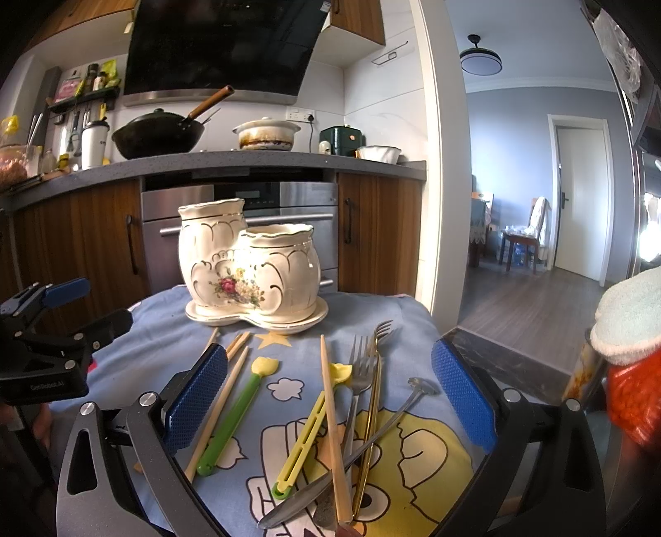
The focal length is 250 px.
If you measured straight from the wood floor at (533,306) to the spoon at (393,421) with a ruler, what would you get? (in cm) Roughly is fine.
196 cm

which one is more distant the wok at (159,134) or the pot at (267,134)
The pot

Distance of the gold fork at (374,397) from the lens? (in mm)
179 mm

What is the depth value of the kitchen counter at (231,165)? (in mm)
576 mm

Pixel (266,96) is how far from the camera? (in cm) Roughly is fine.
102 cm

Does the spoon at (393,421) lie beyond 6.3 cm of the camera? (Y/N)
Y

